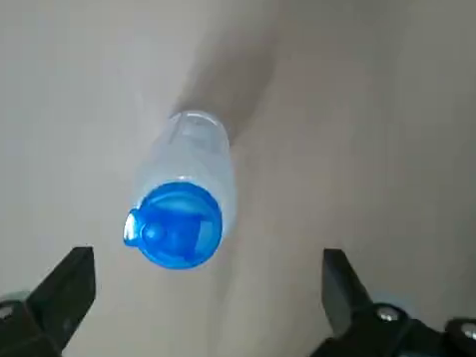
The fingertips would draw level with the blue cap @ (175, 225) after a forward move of 0.11 meters.
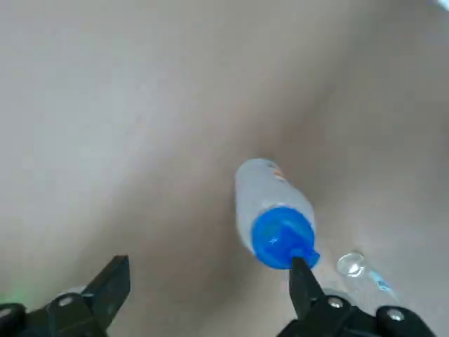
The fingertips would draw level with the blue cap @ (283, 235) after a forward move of 0.09 meters.
